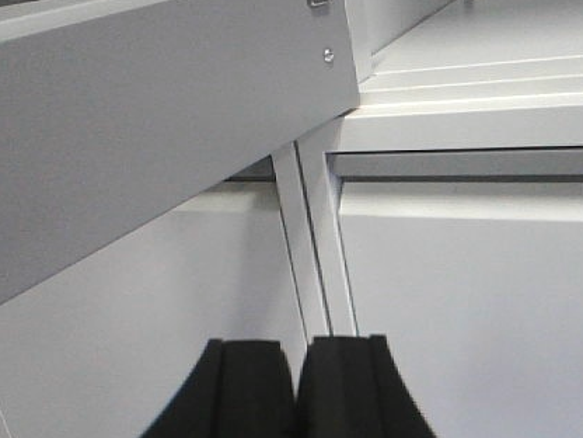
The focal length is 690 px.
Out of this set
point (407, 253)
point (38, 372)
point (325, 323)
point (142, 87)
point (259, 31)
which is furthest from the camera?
point (38, 372)

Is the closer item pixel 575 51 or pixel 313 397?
pixel 313 397

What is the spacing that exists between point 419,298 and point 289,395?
382 mm

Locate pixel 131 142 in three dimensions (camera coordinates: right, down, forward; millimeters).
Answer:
(-69, -33, 297)

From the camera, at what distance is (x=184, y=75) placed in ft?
1.05

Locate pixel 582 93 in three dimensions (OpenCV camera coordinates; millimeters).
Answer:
(161, -70, 386)

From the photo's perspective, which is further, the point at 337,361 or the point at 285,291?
the point at 285,291

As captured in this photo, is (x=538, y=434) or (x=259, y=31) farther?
(x=538, y=434)

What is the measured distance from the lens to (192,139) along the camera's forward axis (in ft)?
1.07

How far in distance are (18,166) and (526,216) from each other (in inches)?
11.36

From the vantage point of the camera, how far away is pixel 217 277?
1.817 feet

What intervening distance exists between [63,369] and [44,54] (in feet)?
1.71

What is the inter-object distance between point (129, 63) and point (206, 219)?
251 mm

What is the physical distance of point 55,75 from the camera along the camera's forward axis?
0.872 ft

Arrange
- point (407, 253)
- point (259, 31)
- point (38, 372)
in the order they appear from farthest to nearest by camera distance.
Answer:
point (38, 372) > point (407, 253) > point (259, 31)

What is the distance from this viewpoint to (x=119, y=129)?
0.29 metres

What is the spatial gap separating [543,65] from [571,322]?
162 millimetres

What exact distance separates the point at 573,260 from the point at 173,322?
33.6 centimetres

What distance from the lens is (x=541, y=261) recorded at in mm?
419

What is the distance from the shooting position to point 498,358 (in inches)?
18.13

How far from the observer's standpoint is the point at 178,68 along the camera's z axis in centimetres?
31.6

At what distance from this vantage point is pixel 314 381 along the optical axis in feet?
0.33

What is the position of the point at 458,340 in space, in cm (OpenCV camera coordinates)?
(11.3, 8.2, 47.0)
